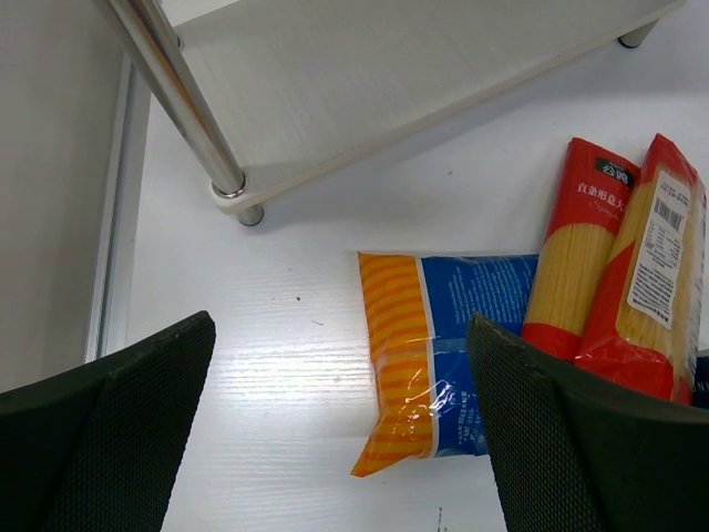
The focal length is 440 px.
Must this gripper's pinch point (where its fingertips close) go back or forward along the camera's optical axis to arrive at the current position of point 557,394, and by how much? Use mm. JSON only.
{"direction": "back", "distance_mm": 69}

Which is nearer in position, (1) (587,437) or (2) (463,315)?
(1) (587,437)

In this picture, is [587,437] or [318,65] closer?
[587,437]

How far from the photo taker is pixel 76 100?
449 mm

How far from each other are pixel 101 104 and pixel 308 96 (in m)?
0.261

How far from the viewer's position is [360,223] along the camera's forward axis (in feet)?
1.381

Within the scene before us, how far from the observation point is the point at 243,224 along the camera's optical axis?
421 millimetres

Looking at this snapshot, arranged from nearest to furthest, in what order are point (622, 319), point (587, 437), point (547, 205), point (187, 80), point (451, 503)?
point (587, 437)
point (187, 80)
point (622, 319)
point (451, 503)
point (547, 205)

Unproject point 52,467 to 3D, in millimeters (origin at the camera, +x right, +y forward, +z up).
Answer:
(-49, 70, -32)

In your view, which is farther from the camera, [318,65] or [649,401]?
[318,65]

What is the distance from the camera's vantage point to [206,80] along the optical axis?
38.8 centimetres

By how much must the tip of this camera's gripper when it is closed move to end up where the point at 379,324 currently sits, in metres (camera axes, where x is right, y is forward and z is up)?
(0.026, 0.200, -0.027)

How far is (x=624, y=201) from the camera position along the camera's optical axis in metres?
0.385

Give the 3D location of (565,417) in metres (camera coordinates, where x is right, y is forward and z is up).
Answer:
(0.038, 0.077, -0.026)

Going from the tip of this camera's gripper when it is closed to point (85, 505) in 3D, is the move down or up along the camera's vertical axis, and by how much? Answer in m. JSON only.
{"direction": "down", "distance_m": 0.027}

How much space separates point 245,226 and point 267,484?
23.0 cm

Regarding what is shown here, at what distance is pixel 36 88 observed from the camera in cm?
39.9

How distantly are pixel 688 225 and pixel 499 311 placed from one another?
18.6cm

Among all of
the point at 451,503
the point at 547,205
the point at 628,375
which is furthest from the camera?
the point at 547,205

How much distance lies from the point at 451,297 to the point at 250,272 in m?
0.187

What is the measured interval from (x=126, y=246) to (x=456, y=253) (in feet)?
1.051

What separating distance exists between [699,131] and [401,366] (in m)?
0.410

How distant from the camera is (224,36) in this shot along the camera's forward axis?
1.320 feet

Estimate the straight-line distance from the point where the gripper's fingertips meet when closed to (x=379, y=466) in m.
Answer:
0.200

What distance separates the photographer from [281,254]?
413mm

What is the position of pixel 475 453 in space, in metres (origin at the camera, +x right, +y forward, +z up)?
(0.091, 0.324, -0.138)

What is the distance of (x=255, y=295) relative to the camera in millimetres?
401
